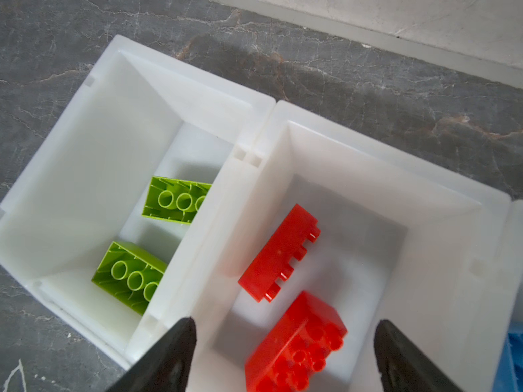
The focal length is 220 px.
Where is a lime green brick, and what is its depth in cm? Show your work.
Location: (175, 198)
Edges: (172, 221), (179, 180)
Span in pixels = sqrt((179 - 172)^2 + (221 - 180)^2) = 42 px
Actual span: about 3.1 cm
Distance = focal length * actual span / span in pixels = 220 * 3.1 / 42 = 16.2 cm
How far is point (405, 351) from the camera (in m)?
0.08
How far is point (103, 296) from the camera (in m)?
0.16
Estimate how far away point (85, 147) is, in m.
0.15
